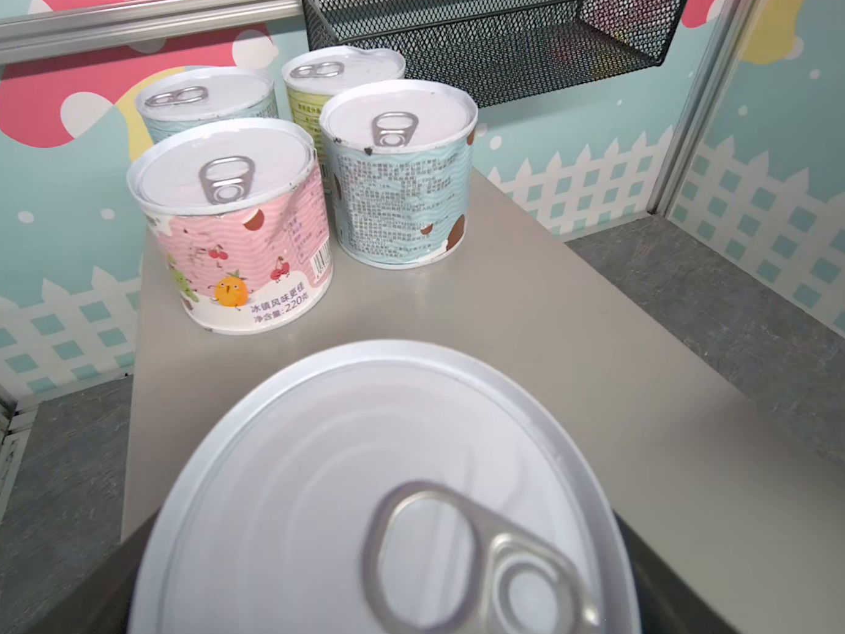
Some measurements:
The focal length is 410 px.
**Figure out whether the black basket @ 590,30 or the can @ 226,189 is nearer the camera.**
can

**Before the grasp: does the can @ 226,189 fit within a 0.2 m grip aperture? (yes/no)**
Yes

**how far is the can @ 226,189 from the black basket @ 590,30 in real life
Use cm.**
53.7

